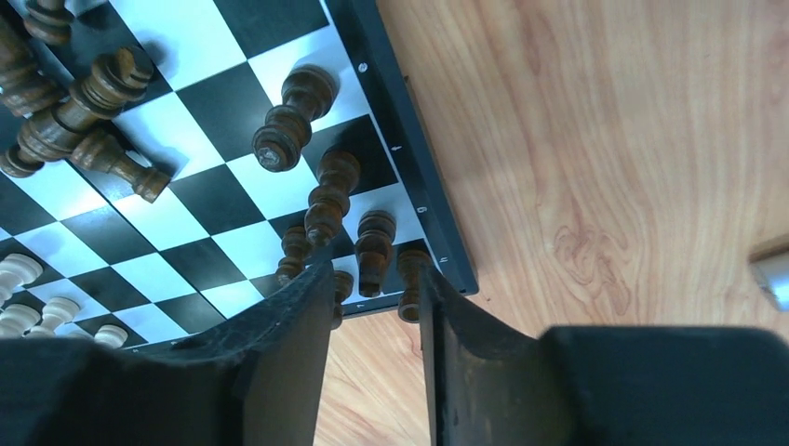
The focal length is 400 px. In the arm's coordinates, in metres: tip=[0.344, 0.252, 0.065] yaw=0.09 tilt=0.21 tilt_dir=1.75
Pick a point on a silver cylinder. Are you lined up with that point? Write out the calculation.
Silver cylinder: pixel (768, 278)
Going straight down, the gripper lands at: (375, 256)
Gap right in the image: about 0.181 m
Gap up in the image: about -0.032 m
Image right, in the arm's axes = (cos(yaw), sin(yaw)) = (cos(0.09), sin(0.09)) = (0.996, 0.090)
Image up, in the arm's axes = (-sin(yaw), cos(yaw)) = (-0.090, 0.996)
Move = gap right * image right + gap up * image up = 0.181 * (0.996, 0.090) + (-0.032) * (-0.090, 0.996) = (0.183, -0.016) m
Target = tip + move = (0.344, 0.252) + (0.183, -0.016) = (0.527, 0.236) m
Distance to move = sqrt(0.183^2 + (-0.016)^2) = 0.184 m
Lined up (within 0.02 m)? 0.184 >= 0.02, so no
